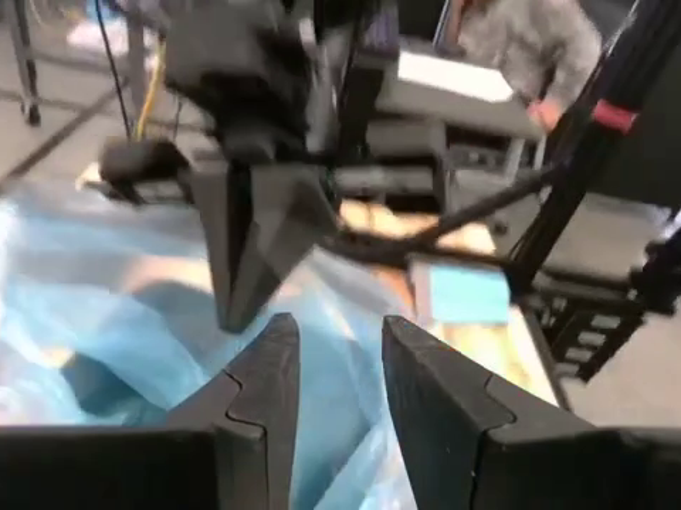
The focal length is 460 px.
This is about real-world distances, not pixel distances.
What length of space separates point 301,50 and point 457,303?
0.58m

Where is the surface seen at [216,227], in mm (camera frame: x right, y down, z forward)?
(-60, -13, 217)

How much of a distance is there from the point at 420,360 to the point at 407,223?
0.82 meters

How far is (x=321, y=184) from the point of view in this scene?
21.7 centimetres

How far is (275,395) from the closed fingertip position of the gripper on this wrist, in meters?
0.04

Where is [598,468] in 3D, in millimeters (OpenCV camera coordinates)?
(23, 19, 43)

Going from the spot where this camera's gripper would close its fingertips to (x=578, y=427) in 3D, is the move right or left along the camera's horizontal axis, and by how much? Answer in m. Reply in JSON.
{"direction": "right", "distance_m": 0.029}

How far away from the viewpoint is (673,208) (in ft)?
9.94

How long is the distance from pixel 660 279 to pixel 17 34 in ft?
8.79

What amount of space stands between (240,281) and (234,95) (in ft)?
0.28

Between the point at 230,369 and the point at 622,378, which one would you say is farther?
the point at 622,378

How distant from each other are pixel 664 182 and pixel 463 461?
11.450 ft

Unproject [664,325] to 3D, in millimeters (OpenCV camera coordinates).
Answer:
(1442, 314, 2146)

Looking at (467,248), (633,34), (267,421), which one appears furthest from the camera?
(467,248)

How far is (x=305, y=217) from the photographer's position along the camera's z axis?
223 mm

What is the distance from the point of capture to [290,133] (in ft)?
0.75

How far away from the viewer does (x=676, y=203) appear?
2997 mm

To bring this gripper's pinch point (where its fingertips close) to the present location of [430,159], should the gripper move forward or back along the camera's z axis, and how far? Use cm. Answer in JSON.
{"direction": "forward", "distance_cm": 9.8}

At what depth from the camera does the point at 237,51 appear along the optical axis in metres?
0.19

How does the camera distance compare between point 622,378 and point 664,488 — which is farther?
point 622,378

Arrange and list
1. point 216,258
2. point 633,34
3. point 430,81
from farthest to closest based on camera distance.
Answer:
point 430,81
point 633,34
point 216,258

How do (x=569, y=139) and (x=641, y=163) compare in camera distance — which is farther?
(x=641, y=163)

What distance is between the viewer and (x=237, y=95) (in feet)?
0.69

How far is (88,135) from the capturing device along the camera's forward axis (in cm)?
243.7

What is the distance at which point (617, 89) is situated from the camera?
0.60m

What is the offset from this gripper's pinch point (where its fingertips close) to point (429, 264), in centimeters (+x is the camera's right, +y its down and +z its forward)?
(14.0, -0.5, 64.9)

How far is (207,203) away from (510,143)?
0.97m
